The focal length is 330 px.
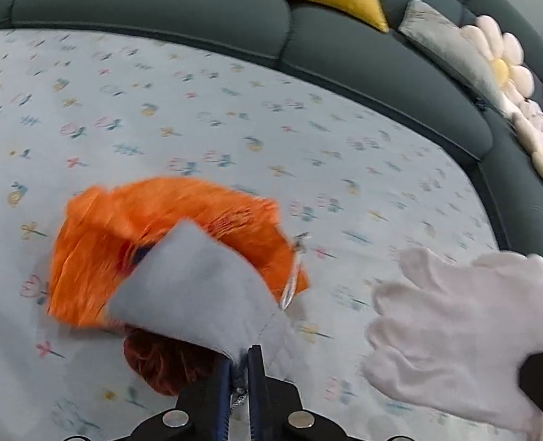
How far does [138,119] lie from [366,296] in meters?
0.232

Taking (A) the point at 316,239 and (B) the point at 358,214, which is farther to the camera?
(B) the point at 358,214

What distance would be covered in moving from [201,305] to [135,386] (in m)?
0.067

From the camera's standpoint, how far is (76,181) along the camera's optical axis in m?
0.198

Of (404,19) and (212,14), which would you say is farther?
(404,19)

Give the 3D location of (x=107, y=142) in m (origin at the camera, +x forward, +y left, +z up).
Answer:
(0.228, 0.124, 0.064)

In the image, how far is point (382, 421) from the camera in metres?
0.182

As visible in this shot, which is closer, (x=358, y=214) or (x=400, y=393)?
(x=400, y=393)

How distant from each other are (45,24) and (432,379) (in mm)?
915

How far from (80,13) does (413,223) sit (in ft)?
2.578

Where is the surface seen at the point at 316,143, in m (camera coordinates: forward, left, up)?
(0.318, -0.045, 0.076)

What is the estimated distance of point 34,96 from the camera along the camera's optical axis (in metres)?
0.229

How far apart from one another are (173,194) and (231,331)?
0.097 metres

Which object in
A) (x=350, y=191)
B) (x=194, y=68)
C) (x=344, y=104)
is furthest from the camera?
(x=344, y=104)

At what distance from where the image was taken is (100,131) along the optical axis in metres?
0.232

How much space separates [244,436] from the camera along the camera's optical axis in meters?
0.149

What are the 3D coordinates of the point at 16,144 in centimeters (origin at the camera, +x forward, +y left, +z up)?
(19.6, 19.4, 6.8)

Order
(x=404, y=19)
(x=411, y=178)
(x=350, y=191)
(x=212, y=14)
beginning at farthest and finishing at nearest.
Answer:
(x=404, y=19), (x=212, y=14), (x=411, y=178), (x=350, y=191)

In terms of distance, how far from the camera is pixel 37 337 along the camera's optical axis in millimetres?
135

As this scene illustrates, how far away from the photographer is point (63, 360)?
0.442 feet

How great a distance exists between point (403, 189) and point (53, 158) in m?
0.329

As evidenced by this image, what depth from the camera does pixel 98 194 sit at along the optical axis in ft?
0.533

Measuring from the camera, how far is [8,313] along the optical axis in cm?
13.4
